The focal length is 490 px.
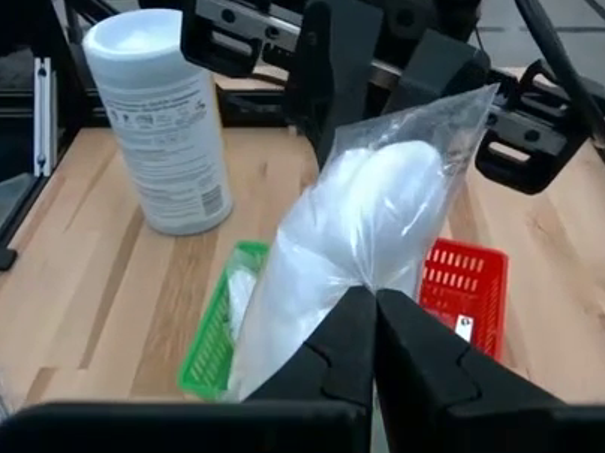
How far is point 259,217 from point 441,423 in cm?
51.8

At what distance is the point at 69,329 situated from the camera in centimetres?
47.4

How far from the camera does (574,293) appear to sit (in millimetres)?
479

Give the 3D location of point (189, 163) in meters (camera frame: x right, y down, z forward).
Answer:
(-0.112, -0.063, 0.491)

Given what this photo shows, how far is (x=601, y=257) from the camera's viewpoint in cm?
51.0

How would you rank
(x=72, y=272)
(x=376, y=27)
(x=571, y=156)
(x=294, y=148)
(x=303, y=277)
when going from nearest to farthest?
(x=303, y=277)
(x=376, y=27)
(x=571, y=156)
(x=72, y=272)
(x=294, y=148)

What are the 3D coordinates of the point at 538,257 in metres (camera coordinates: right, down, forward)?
(0.256, 0.034, 0.514)

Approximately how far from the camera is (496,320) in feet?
1.309

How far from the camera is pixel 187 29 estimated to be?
0.218 meters

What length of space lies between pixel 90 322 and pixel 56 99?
13.46 inches

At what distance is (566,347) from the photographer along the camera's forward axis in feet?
1.432

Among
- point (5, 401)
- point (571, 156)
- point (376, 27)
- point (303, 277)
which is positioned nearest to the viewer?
point (303, 277)

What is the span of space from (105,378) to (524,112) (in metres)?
0.399

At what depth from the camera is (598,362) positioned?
42.5 centimetres

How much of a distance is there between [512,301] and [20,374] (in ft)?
1.525

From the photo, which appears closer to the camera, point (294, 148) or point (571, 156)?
point (571, 156)

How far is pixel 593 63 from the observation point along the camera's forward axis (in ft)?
8.824

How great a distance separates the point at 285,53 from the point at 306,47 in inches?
0.93

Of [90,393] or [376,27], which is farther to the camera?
[90,393]

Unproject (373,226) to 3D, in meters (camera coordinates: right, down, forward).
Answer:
(0.020, 0.000, 0.132)

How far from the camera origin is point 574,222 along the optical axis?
55.0 cm

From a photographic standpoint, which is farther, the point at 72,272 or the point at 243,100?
the point at 243,100

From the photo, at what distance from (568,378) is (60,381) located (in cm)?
44.5
